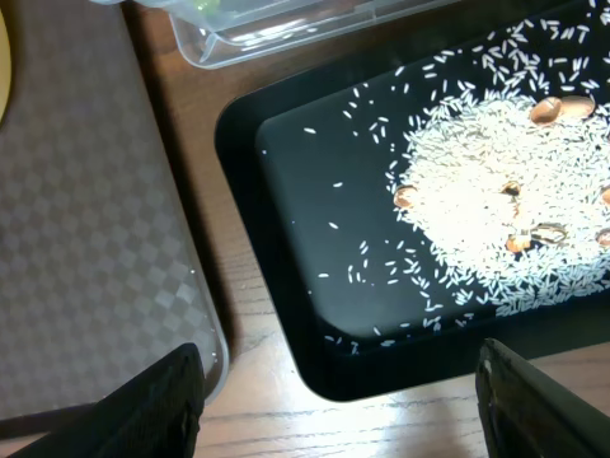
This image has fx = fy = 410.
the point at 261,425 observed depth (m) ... 0.310
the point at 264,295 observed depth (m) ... 0.289
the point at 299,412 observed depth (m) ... 0.300
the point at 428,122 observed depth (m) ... 0.241
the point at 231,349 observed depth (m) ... 0.303
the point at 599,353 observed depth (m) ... 0.247
